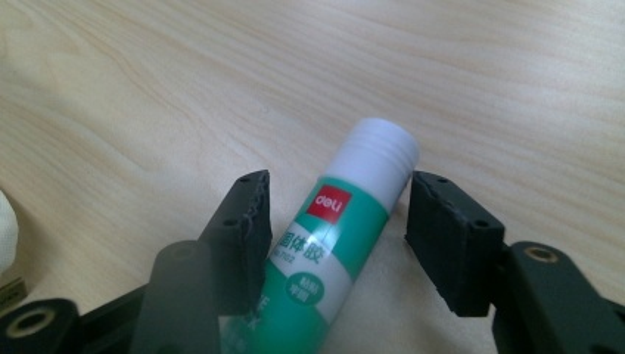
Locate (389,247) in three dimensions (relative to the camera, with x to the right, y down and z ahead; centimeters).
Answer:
(2.7, 2.5, 11.3)

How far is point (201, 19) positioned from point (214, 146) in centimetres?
8.4

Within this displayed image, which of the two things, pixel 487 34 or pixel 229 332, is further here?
pixel 487 34

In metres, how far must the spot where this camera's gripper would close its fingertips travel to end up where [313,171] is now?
0.019

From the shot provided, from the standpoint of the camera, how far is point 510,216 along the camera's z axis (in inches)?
4.57

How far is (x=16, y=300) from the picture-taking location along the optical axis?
106mm

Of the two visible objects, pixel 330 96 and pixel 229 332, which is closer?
pixel 229 332

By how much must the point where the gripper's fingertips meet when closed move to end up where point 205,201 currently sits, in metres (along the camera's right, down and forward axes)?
(-0.050, 0.003, 0.011)

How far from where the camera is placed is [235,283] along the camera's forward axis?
0.071 metres

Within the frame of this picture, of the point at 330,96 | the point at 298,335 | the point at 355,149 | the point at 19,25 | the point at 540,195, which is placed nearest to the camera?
the point at 298,335

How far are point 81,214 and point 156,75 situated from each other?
72 millimetres

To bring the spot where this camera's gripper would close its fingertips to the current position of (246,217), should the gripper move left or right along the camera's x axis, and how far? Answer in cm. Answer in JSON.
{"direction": "left", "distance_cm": 2.4}

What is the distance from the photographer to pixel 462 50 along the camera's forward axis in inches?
6.06

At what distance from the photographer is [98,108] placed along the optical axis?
0.147 meters

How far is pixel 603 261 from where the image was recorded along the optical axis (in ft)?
0.353

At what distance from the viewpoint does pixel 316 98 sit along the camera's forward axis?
0.144m

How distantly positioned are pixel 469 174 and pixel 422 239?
5.3 centimetres

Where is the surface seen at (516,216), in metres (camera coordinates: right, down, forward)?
(0.074, 0.014, 0.116)

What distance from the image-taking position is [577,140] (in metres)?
0.129

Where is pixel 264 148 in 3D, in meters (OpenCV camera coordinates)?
(-0.020, -0.012, 0.133)

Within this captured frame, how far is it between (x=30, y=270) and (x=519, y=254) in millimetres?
151

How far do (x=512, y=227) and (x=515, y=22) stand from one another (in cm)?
11.2

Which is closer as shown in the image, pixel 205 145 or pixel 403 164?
pixel 403 164

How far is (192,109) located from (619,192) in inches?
6.85

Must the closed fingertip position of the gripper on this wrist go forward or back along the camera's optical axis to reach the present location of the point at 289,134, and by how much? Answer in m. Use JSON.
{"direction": "forward", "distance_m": 0.024}

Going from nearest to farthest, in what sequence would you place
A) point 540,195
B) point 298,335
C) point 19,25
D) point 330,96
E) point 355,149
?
point 298,335 → point 355,149 → point 540,195 → point 330,96 → point 19,25

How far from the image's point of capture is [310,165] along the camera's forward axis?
0.423ft
